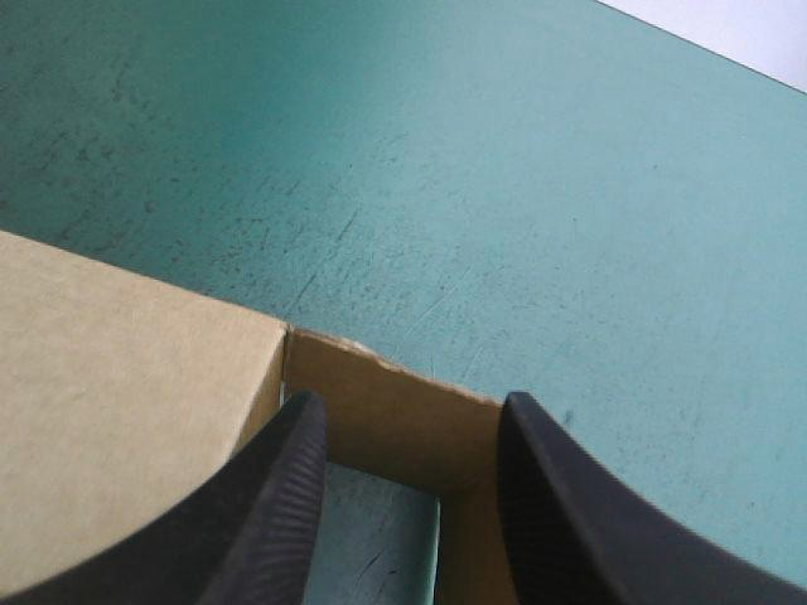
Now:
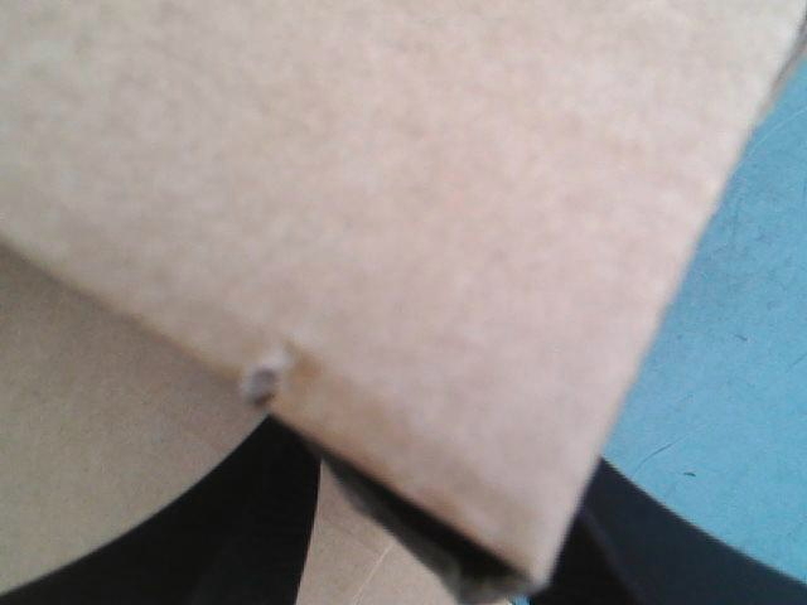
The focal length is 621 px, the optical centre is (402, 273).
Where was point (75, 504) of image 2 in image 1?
out of view
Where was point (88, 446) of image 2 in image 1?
out of view
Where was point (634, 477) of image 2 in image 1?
[354, 579]
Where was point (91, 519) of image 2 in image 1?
out of view
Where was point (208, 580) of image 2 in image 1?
on the gripper
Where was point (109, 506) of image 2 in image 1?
out of view
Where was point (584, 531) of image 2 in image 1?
on the gripper
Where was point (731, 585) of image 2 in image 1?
on the gripper
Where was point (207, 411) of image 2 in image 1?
out of view
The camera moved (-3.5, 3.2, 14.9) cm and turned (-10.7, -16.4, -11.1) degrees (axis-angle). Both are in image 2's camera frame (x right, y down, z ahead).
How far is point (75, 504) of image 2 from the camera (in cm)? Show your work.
In image 1: out of view, so can't triangulate
Depth: about 24.7 cm
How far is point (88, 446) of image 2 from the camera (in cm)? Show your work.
In image 1: out of view, so can't triangulate
Depth: about 25.0 cm
